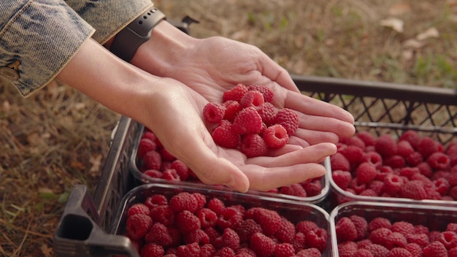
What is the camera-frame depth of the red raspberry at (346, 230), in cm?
68.9
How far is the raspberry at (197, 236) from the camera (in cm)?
66.3
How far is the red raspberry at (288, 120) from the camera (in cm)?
67.7
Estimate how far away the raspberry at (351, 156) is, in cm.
76.4
